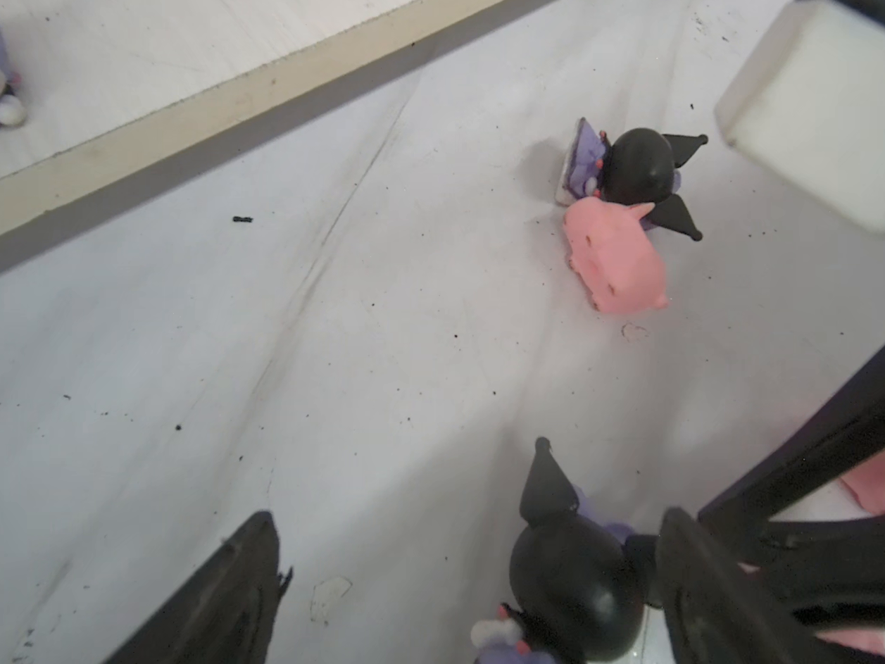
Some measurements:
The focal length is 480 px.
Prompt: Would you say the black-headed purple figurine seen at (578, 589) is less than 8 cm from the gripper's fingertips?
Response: Yes.

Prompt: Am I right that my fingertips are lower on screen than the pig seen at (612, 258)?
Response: Yes.

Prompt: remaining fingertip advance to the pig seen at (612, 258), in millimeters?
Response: Approx. 98 mm.

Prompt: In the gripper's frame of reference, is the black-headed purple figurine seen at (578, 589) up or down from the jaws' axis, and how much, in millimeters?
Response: 38 mm down.

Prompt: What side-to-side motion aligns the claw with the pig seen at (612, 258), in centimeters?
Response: 5.5 cm to the right.

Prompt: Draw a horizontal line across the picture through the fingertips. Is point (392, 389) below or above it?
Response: Above.

